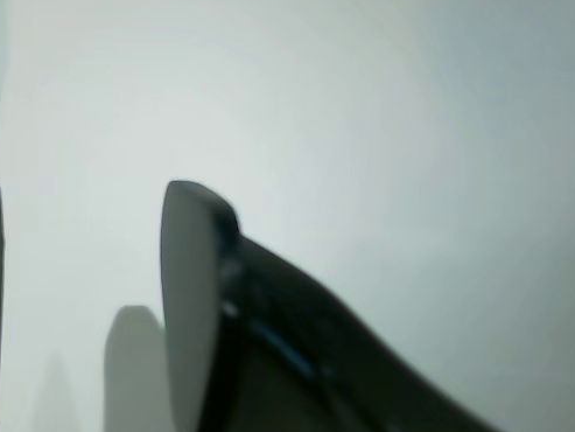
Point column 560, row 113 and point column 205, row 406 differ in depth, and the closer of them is point column 205, row 406.
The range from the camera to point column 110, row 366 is 18.2 centimetres.
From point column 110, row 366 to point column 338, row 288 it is 6.9 centimetres.
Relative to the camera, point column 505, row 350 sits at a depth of 18.4 centimetres.
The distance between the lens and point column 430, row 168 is 19.2 centimetres.
